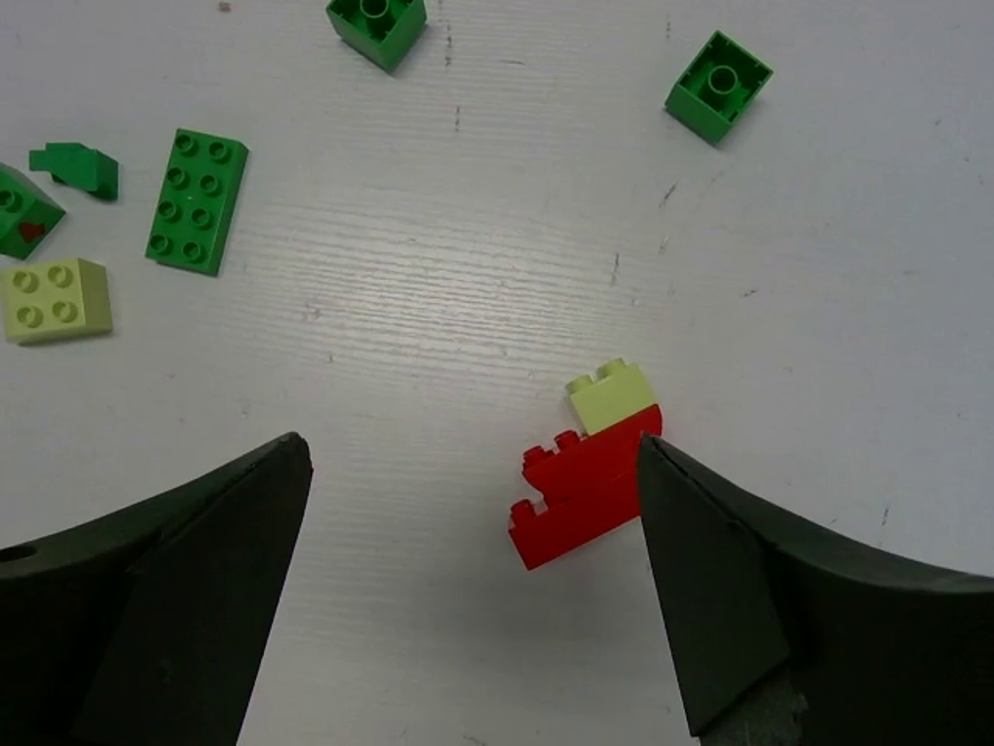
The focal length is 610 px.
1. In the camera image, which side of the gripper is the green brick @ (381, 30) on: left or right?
left
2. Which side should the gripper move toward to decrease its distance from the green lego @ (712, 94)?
right
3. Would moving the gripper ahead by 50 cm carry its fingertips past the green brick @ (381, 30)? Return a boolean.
True
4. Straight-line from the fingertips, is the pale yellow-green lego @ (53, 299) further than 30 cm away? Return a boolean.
False
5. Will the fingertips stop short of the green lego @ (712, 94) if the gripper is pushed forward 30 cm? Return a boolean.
False
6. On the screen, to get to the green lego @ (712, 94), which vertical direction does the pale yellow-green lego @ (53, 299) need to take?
up
